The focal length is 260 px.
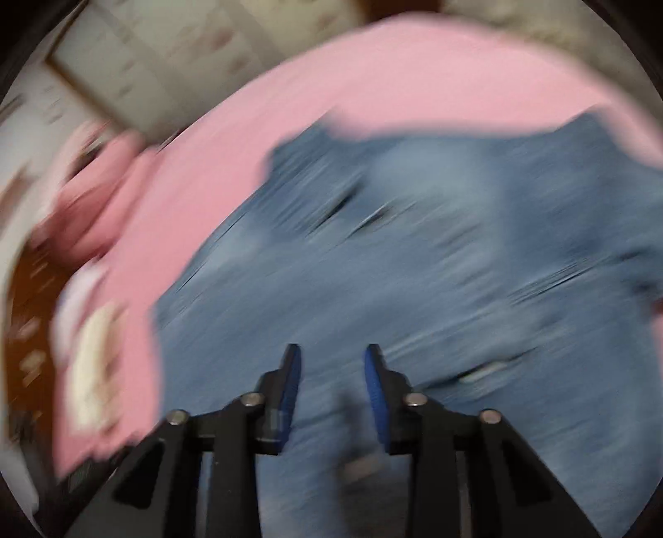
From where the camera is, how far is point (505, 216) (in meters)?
0.170

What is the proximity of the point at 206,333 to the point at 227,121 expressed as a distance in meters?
0.749

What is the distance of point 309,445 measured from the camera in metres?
0.169

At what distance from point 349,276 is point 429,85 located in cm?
34.4

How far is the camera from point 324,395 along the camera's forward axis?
181 millimetres

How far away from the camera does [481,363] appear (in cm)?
14.2

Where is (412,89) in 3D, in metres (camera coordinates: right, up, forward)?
(0.124, 0.310, 0.299)

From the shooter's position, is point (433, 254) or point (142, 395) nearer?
point (433, 254)

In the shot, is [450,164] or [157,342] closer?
[450,164]

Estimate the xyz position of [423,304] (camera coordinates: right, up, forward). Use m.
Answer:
(0.066, -0.013, 0.177)

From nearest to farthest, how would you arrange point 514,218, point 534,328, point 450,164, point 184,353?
point 534,328, point 514,218, point 450,164, point 184,353

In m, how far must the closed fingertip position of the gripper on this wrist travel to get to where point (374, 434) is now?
0.075

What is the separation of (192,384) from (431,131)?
397mm

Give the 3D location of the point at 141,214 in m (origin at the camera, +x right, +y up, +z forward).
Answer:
(-0.690, 0.258, 0.705)

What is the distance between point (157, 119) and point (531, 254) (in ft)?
7.730

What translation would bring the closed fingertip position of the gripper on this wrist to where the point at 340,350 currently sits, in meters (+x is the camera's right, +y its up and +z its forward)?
(0.005, -0.012, 0.061)

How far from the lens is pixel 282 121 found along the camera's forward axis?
1.416 feet

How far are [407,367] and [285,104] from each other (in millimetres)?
600

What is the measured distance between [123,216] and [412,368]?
1.182 meters

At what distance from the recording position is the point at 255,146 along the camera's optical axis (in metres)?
0.426

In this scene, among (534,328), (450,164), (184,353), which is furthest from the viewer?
(184,353)

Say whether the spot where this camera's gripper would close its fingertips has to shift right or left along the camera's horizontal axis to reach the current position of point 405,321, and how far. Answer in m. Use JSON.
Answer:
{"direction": "right", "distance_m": 0.051}

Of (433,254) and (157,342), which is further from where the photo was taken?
(157,342)

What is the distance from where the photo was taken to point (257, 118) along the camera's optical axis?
1.708ft

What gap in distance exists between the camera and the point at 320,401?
180 mm

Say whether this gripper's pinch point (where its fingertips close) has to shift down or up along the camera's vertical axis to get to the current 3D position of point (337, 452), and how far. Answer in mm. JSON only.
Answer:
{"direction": "down", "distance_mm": 85}

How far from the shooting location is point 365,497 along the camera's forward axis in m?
0.134
